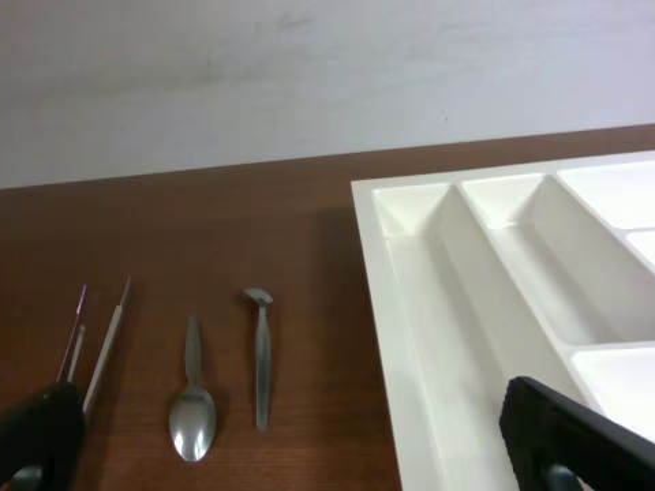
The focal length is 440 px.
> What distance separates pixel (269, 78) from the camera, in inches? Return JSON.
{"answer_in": 22.1}
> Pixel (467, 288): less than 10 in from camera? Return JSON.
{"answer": false}
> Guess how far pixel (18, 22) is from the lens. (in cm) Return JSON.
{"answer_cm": 51.7}
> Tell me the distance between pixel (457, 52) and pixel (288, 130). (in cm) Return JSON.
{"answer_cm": 23.1}
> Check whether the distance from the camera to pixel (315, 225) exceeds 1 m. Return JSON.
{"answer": false}
